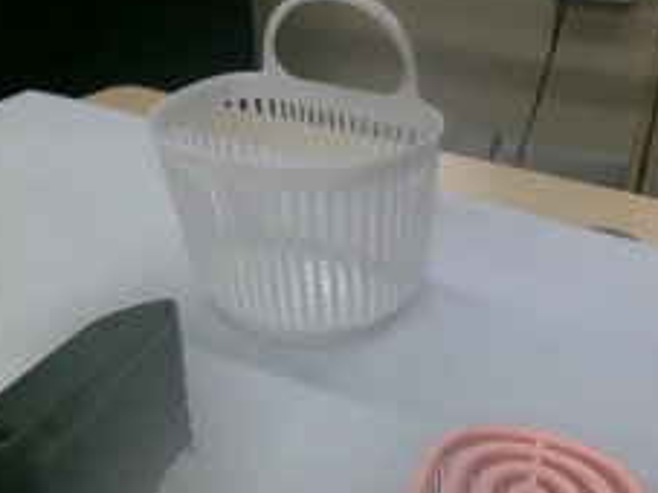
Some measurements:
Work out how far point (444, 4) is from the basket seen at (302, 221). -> I'd say 137.0 cm.
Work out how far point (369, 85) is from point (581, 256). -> I'd say 144.6 cm.
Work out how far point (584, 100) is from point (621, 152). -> I'd say 15.1 cm.
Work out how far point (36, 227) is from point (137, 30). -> I'd say 133.2 cm.
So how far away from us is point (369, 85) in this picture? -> Depth: 172.4 cm.
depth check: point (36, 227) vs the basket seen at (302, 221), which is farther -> Point (36, 227) is the farther one.
